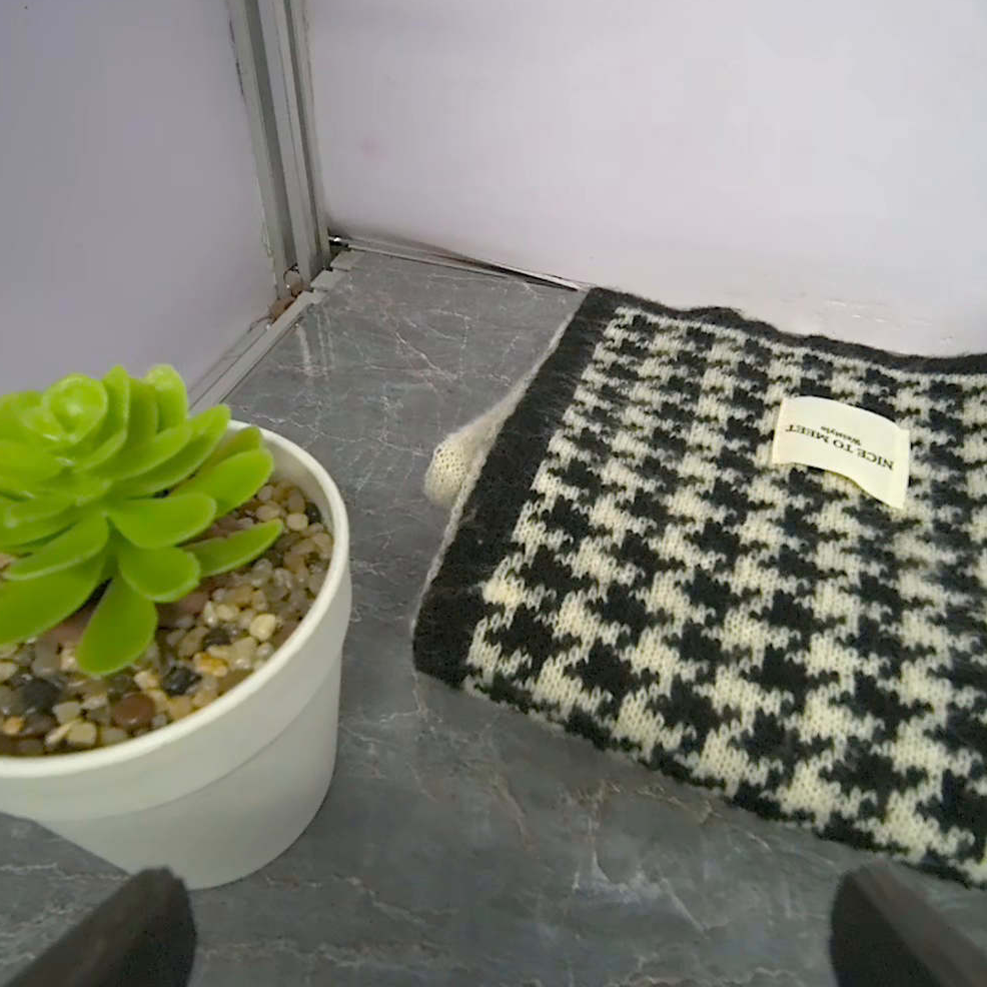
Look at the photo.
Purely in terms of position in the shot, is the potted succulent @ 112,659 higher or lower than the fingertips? The potted succulent @ 112,659 is higher in the shot.
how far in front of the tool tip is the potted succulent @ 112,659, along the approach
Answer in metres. Something like 0.039 m.
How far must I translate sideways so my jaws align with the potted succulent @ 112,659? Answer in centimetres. For the potted succulent @ 112,659: 7.1 cm left.
